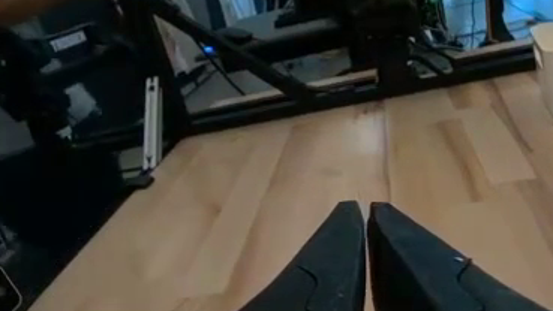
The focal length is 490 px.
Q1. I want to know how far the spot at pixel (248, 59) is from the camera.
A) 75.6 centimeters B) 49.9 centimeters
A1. A)

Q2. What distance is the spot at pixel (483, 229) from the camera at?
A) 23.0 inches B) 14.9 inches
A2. B)

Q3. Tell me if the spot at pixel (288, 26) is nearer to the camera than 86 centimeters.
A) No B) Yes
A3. A)

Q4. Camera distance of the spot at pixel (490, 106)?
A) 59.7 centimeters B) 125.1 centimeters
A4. A)

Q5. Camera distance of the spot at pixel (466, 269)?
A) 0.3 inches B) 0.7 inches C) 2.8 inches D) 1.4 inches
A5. C)

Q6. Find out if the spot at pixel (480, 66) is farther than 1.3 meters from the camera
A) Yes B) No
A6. B)

